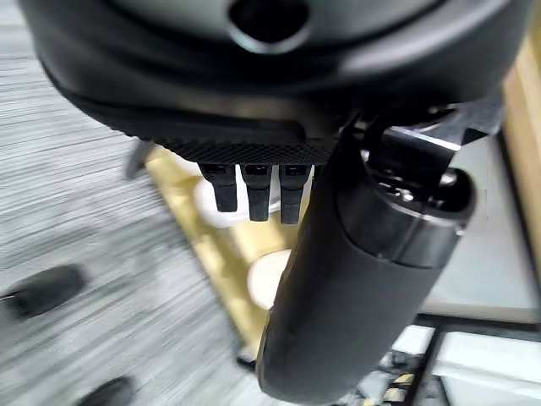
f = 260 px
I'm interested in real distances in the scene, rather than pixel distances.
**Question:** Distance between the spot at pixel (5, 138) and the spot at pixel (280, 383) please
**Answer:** Around 66.4 centimeters

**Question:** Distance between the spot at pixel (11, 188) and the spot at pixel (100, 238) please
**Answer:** Around 16.7 centimeters

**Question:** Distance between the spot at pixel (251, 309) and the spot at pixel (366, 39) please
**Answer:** Around 63.5 centimeters

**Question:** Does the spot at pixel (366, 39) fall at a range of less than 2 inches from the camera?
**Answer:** Yes

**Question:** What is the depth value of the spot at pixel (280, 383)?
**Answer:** Around 8.0 centimeters

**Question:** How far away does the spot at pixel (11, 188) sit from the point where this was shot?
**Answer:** Around 45.9 centimeters

